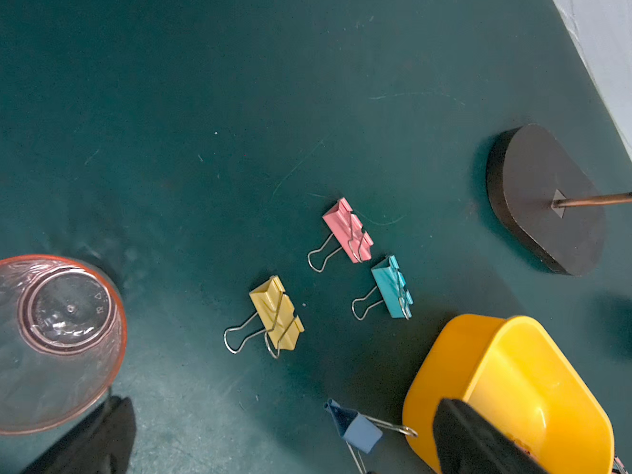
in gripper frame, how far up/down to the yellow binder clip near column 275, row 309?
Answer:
down: 7.3 cm
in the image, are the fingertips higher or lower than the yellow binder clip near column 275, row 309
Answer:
lower
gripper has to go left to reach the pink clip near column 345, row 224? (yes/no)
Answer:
no
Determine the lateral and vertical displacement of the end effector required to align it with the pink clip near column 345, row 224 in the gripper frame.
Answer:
right: 5.1 cm and down: 2.6 cm
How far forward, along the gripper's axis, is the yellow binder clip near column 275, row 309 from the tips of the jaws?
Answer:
13.8 cm
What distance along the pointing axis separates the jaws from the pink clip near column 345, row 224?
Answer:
18.5 cm
